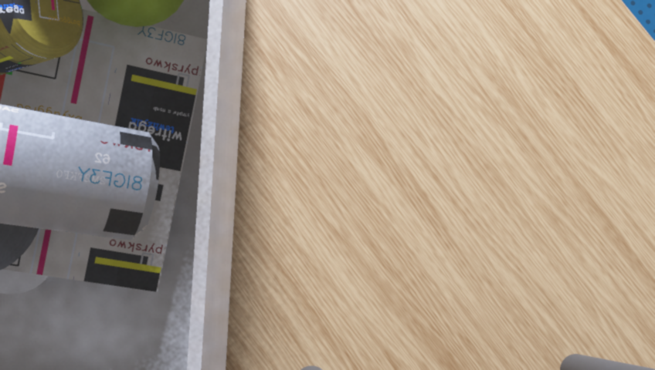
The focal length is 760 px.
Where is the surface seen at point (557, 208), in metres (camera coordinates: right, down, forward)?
(0.194, 0.020, 0.643)

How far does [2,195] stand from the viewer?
0.391 meters

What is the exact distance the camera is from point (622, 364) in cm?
53.3

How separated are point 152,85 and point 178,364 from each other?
0.720 feet

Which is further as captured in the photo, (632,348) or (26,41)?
(632,348)

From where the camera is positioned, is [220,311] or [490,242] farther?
[490,242]

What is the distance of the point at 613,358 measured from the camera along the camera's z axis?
628mm

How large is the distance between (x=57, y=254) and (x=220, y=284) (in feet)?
0.439

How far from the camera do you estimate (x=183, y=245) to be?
61.4 cm

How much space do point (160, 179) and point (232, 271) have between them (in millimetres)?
101

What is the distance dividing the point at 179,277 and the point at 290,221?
0.099m

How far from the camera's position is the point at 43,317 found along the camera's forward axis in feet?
1.962

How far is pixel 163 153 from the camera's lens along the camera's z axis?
566mm

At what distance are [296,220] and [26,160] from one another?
271mm

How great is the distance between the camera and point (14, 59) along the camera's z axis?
0.468 metres

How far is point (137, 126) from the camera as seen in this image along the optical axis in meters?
0.559

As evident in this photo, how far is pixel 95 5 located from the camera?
514 mm

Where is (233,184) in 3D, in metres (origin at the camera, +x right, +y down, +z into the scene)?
(-0.074, 0.000, 0.598)

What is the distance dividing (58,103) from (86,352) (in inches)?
7.77

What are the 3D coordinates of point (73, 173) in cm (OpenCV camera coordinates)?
(-13.4, -0.6, 40.1)

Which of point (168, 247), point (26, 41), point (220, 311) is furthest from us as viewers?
point (168, 247)

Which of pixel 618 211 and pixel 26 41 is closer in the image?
pixel 26 41

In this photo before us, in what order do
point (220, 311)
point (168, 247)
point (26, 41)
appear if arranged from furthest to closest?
1. point (168, 247)
2. point (220, 311)
3. point (26, 41)
